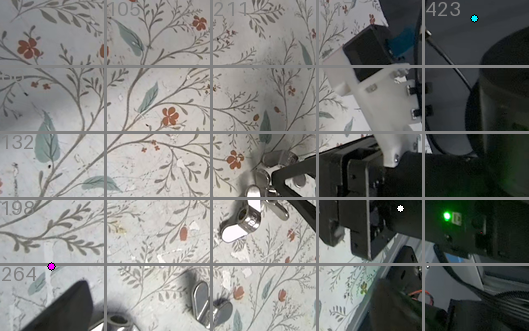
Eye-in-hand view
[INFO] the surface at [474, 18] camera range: 43.9 cm
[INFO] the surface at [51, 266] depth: 17.8 cm
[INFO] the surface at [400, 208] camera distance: 21.4 cm
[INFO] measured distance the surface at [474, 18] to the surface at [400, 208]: 38.8 cm
